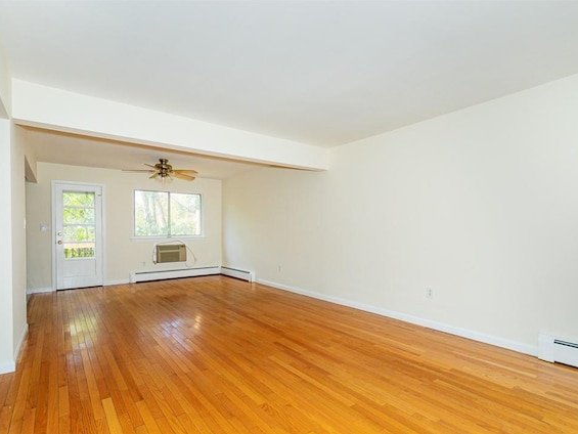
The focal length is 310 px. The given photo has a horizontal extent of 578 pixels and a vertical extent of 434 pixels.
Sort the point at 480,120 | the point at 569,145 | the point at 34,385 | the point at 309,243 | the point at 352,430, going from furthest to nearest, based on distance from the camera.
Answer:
1. the point at 309,243
2. the point at 480,120
3. the point at 569,145
4. the point at 34,385
5. the point at 352,430

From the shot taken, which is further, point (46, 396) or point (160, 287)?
point (160, 287)

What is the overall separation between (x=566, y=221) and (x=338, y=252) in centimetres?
272

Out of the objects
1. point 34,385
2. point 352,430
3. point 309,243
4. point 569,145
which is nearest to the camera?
point 352,430

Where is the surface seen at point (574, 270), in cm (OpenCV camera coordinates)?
(246, 46, 281)

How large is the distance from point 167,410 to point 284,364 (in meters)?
1.05

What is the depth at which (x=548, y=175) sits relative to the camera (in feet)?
9.63

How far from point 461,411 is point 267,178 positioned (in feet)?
16.5

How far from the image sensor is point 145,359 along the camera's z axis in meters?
2.80

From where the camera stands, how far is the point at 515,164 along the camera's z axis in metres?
3.13

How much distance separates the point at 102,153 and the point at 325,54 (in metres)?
4.24

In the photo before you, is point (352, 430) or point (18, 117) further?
point (18, 117)

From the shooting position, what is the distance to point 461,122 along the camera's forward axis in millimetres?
3502

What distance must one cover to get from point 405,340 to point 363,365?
33.6 inches

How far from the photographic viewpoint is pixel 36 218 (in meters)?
5.62

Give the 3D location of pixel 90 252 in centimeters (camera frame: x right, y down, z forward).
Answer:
(-403, 71, 618)

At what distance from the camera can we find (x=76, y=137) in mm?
3998

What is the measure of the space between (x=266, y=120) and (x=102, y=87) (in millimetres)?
1689

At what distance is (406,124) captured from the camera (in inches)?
155

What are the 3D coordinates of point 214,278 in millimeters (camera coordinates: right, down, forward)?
(-1723, 1420, 7121)

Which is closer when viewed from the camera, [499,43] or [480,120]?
[499,43]

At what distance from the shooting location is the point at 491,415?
2087 millimetres

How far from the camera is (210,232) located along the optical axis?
7.82 metres
